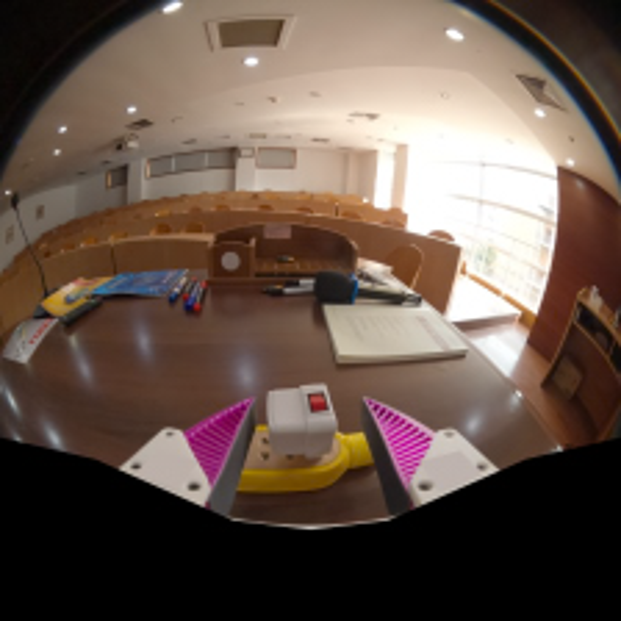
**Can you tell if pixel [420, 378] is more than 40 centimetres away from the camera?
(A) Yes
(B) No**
(B)

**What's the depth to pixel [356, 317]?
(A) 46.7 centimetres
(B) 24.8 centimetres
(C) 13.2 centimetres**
(A)

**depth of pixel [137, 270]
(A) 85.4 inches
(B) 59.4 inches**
(A)

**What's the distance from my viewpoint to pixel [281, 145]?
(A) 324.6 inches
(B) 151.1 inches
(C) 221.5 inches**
(C)

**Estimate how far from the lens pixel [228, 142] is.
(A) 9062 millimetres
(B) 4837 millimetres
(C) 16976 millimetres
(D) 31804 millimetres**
(B)

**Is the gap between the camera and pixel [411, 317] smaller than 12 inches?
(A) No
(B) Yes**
(A)

